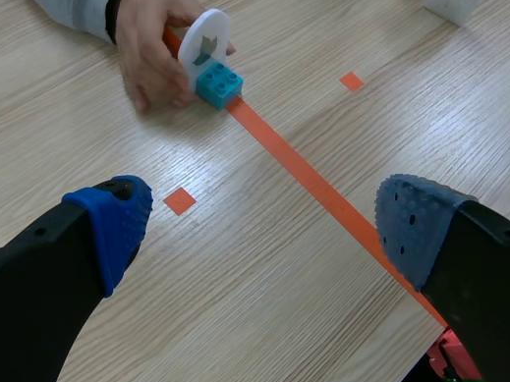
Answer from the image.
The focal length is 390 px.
**Is the blue brick's width under 2 cm?**
no

**distance from camera to the blue brick in cm?**
35.3

